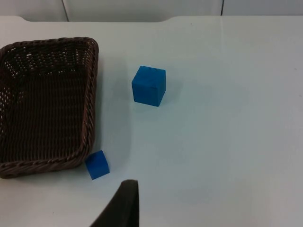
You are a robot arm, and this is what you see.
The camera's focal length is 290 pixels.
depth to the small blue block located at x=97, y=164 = 42.4 centimeters
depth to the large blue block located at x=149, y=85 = 49.5 centimeters
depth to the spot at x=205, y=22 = 70.8 centimeters
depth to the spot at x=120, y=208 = 9.2 centimeters
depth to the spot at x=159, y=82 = 50.0 centimeters
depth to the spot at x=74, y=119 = 50.7 centimeters
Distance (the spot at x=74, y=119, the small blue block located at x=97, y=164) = 12.1 centimeters
